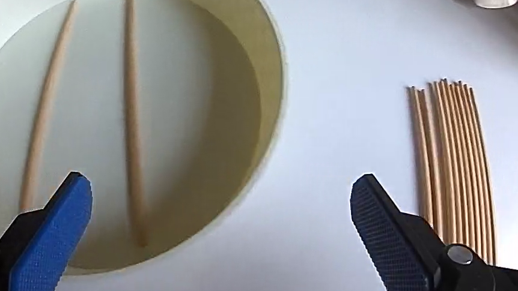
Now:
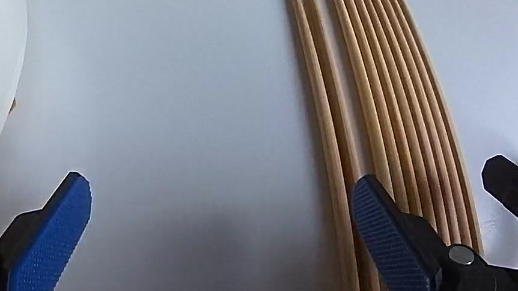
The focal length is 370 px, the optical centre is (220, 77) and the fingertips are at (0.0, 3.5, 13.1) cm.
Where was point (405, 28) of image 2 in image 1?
[475, 127]
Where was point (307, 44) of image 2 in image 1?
[420, 137]
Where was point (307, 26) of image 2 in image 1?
[421, 122]
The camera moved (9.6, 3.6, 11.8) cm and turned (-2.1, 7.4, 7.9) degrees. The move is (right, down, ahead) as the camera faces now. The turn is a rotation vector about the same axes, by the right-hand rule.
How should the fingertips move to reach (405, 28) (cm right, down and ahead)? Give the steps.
In image 1: (475, 127)
Lens distortion: too large to triangulate
Depth by eye ≈ 20.8 cm
Right of the camera ≈ 11.5 cm
Down from the camera ≈ -3.1 cm
From the fingertips = (right, down, depth) − fingertips = (11.5, -3.1, 20.8) − (0.0, 3.5, 13.1) = (11.5, -6.6, 7.7) cm
Between the fingers? no
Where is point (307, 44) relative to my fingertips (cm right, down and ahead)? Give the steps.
In image 1: (420, 137)
Lens distortion: too large to triangulate
Depth by eye ≈ 19.8 cm
Right of the camera = (x − centre x) × depth / focal length = (307 − 220) × 19.8 / 370 = 4.7 cm
Down from the camera = (y − centre y) × depth / focal length = (44 − 77) × 19.8 / 370 = -1.8 cm
From the fingertips = (right, down, depth) − fingertips = (4.7, -1.8, 19.8) − (0.0, 3.5, 13.1) = (4.7, -5.3, 6.7) cm
Between the fingers? no
